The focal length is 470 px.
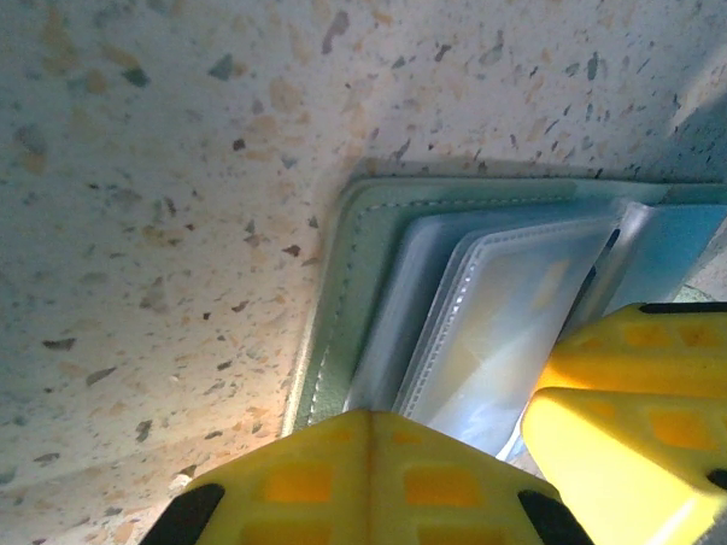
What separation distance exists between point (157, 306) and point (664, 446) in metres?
0.095

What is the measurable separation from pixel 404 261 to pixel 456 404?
47 mm

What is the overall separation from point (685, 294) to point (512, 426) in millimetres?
127

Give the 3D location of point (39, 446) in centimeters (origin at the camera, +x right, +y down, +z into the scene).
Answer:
(-4.3, 2.3, 6.2)

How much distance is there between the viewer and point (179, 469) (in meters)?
0.080

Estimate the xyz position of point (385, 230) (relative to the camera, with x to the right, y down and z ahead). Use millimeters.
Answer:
(3, -6, 71)

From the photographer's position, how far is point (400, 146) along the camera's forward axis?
0.225ft

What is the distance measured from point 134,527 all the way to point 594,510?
91mm

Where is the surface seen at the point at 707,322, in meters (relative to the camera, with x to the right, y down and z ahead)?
(0.089, 0.013, 0.120)

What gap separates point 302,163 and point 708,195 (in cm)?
14.7

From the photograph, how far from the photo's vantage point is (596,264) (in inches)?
4.67

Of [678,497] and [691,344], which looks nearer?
[678,497]

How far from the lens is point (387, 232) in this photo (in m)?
0.072

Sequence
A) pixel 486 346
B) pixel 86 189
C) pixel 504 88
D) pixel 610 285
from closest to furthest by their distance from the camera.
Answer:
pixel 86 189, pixel 504 88, pixel 486 346, pixel 610 285

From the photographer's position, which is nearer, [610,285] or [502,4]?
[502,4]

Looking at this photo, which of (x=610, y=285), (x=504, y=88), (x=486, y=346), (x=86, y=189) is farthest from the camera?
(x=610, y=285)

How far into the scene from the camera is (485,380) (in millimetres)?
107

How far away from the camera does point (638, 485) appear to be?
0.293ft

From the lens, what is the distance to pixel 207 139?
2.06 inches

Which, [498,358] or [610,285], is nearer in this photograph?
[498,358]

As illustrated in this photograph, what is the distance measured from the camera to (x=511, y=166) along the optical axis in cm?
8.6

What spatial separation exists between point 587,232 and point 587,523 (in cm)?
6.2

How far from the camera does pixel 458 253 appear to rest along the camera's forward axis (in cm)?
7.6
